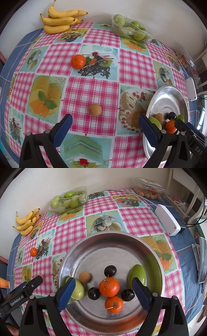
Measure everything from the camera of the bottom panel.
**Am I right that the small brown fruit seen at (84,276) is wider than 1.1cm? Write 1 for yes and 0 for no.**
1

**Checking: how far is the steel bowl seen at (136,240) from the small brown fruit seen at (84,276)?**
13.8cm.

